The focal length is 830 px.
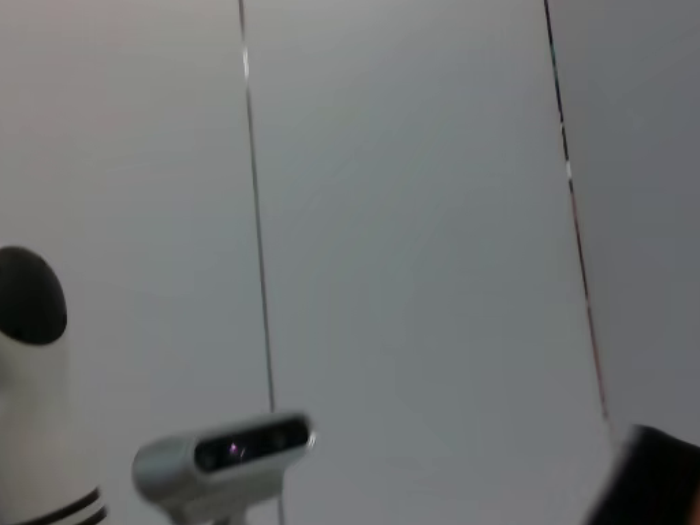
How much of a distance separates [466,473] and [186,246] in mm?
390

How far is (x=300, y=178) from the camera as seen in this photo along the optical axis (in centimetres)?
89.8

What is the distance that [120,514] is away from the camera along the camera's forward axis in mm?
800

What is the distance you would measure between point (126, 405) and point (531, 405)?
444mm

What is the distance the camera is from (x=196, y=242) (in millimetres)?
857

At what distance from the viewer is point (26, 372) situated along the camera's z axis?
473mm

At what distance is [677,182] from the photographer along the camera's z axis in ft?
2.826

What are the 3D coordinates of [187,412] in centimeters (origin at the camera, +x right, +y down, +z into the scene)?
(-16.0, 14.8, 82.7)

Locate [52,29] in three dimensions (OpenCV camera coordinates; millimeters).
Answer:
(-296, -233, 843)

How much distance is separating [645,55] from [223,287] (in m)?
0.508

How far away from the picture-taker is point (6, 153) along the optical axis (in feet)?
2.682

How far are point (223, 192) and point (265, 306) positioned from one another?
129 mm

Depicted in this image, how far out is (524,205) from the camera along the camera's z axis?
0.971m

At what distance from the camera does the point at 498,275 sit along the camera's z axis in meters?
0.954

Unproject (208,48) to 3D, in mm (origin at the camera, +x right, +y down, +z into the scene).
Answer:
(-150, -228, 890)

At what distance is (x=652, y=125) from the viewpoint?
2.889 feet

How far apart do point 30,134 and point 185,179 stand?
151 millimetres

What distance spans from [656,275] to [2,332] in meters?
0.684
